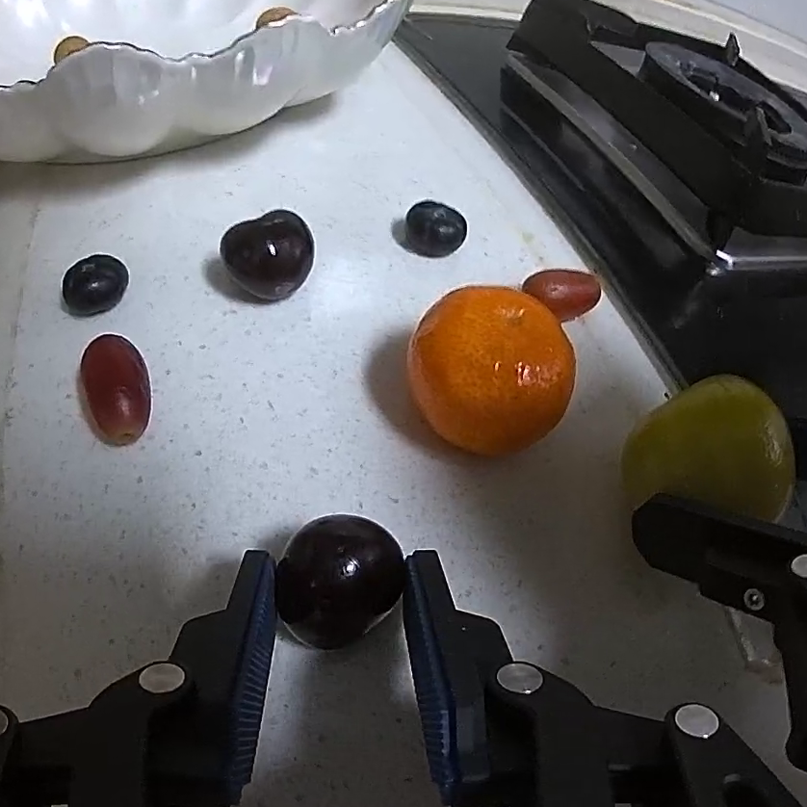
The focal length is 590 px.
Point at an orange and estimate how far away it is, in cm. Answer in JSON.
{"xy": [491, 368], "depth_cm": 13.5}
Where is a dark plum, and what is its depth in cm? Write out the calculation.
Position in the image: (340, 577)
Edges: (286, 629), (385, 529)
Size in pixels = sqrt((385 - 286)**2 + (629 - 529)**2) = 141 px
Physical size ~ 2.9 cm
Depth = focal length * physical size / size in pixels = 590 * 2.9 / 141 = 12.1 cm
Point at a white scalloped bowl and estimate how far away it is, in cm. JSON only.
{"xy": [152, 89], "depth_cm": 16.8}
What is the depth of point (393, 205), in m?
0.22
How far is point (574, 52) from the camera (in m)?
0.25
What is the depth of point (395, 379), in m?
0.17
